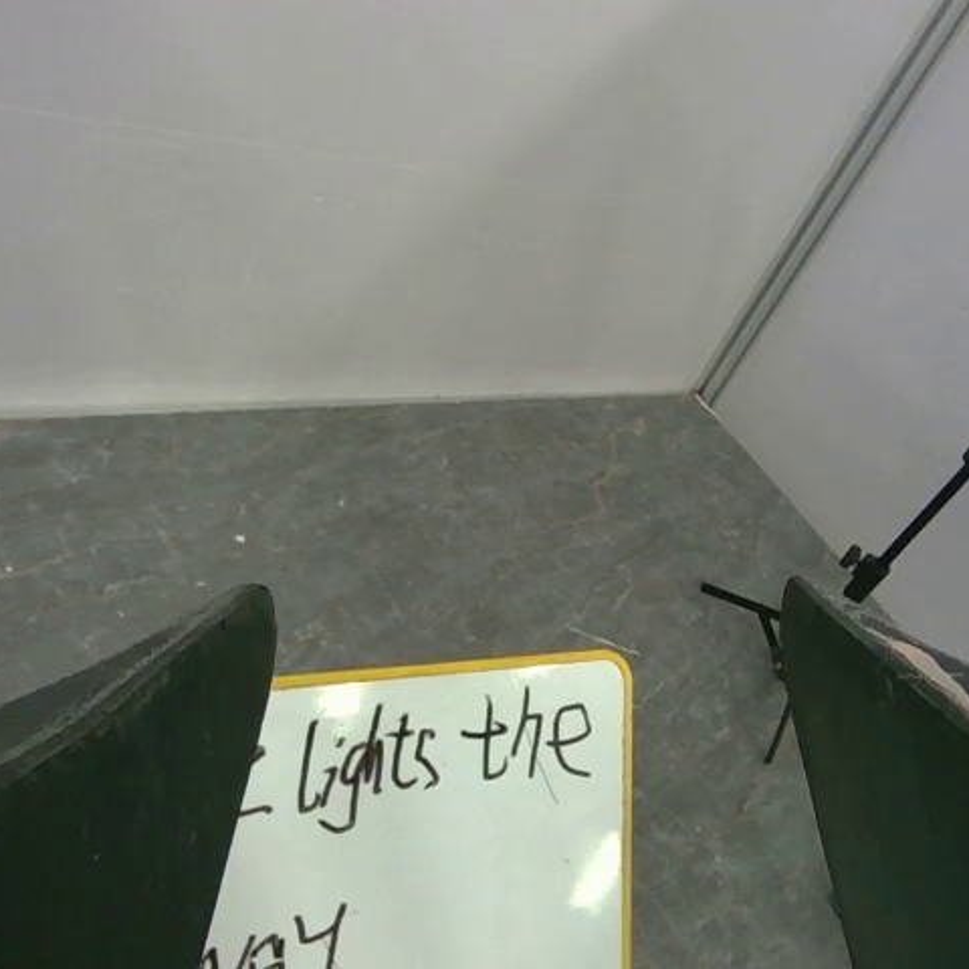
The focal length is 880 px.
Operator: Would the hand remain short of the whiteboard near (x=435, y=846) following a 0.08 metres forward move along its axis?
[A] No
[B] Yes
Robot: [A]
Operator: gripper to the whiteboard near (x=435, y=846): go left or go right?
[A] right
[B] left
Robot: [B]
